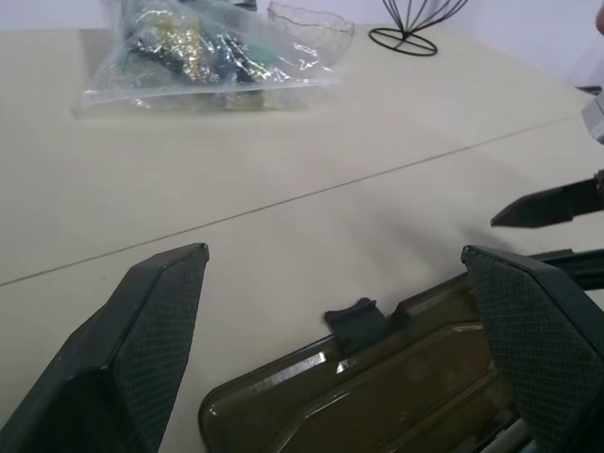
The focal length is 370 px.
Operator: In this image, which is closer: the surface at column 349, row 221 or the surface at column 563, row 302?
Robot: surface at column 563, row 302
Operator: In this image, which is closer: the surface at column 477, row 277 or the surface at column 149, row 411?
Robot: surface at column 149, row 411
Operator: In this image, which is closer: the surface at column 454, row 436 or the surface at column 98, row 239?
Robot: surface at column 454, row 436
